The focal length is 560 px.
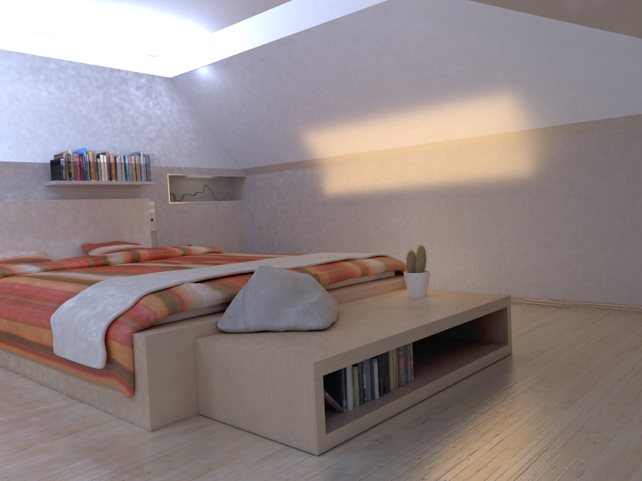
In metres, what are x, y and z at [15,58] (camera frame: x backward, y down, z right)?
(-4.53, -1.48, -2.48)

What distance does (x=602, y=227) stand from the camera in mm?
3844

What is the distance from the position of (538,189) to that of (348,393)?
109 inches

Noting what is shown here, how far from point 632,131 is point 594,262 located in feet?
3.01

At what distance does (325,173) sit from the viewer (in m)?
5.52

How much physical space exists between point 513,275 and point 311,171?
2.30m

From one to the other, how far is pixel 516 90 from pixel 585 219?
1.03 meters

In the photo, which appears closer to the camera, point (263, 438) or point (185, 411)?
point (263, 438)

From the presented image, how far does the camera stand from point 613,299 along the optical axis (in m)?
3.83

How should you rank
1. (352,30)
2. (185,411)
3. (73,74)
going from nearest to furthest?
1. (185,411)
2. (352,30)
3. (73,74)

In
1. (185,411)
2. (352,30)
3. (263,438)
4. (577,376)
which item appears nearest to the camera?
(263,438)

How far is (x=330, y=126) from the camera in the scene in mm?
5040

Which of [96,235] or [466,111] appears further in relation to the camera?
[96,235]

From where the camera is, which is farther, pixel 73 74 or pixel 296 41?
pixel 73 74

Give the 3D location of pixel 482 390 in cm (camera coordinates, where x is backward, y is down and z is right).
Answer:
(-234, 63, 68)

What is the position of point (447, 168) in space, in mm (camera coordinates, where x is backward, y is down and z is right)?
(-4606, -600, 1052)

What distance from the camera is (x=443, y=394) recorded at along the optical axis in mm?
2302

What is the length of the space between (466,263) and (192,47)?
3.12m

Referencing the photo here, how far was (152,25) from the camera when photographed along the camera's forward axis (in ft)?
15.0

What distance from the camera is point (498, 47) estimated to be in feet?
12.1

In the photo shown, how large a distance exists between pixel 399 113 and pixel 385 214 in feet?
3.14

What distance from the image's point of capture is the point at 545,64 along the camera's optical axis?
3.62 meters

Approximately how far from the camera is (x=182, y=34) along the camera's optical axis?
4.82 meters
